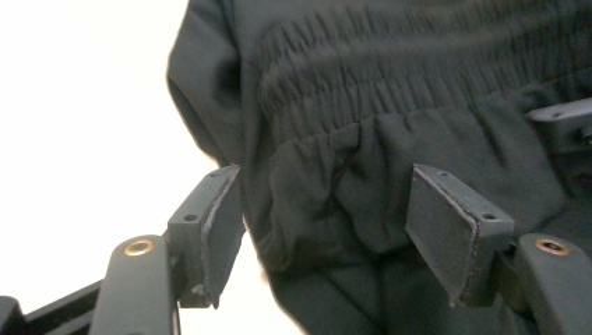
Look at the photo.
Prompt: For this image, determine the depth of the spot at pixel [70, 145].
(1) 4.2 centimetres
(2) 15.6 centimetres
(3) 8.1 centimetres
Response: (2) 15.6 centimetres

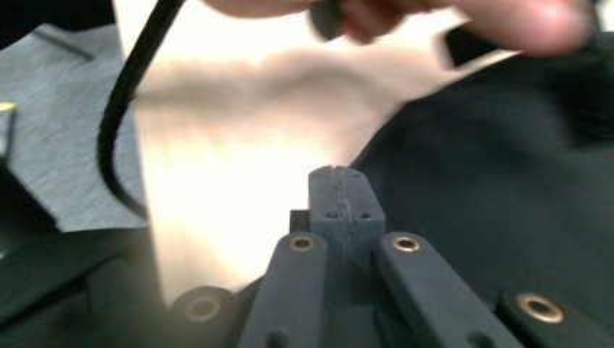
Prompt: For this image, determine the depth of the spot at pixel [477, 84].
(1) 18.9 centimetres
(2) 9.1 centimetres
(3) 39.4 centimetres
(4) 82.0 centimetres
Response: (1) 18.9 centimetres

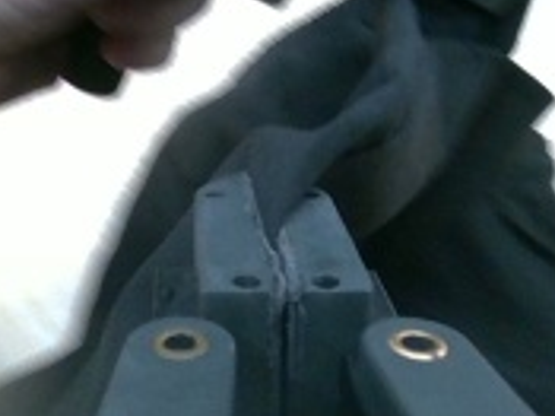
Prompt: For this image, determine the depth of the spot at pixel [496, 36].
(1) 11.8 centimetres
(2) 23.0 centimetres
Response: (2) 23.0 centimetres

